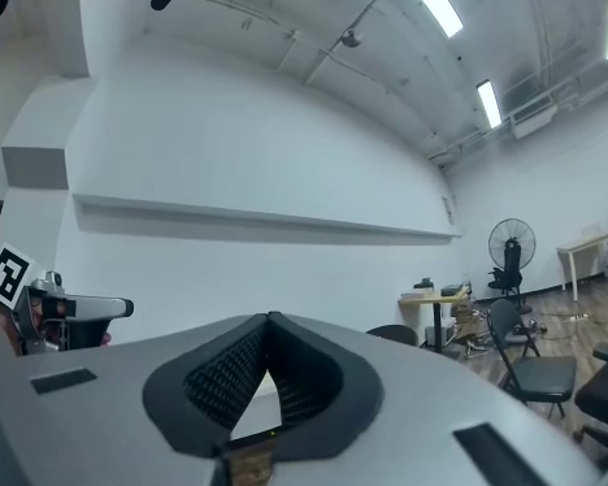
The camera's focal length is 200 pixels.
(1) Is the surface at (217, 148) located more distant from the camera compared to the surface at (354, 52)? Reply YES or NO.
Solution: NO
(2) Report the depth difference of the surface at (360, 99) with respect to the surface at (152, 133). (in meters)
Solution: 1.35 m
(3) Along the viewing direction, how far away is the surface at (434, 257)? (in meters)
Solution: 2.91 m
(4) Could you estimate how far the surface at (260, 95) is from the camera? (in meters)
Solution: 1.35 m
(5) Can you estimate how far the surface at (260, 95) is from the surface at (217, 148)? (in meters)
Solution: 0.75 m
